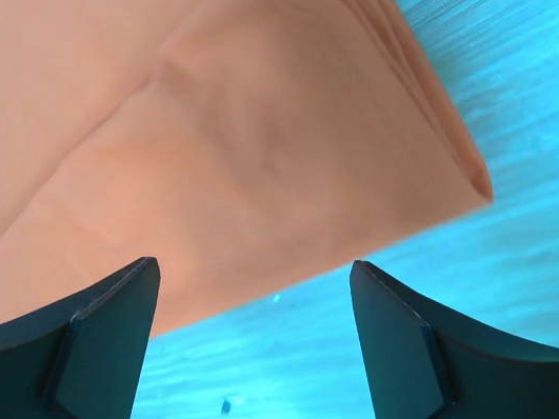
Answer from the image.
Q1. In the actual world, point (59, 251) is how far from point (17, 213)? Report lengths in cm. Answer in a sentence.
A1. I get 4 centimeters.

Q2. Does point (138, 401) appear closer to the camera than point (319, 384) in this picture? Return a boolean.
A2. False

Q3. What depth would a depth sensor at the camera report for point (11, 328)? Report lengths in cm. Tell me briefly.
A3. Close to 8 centimeters.

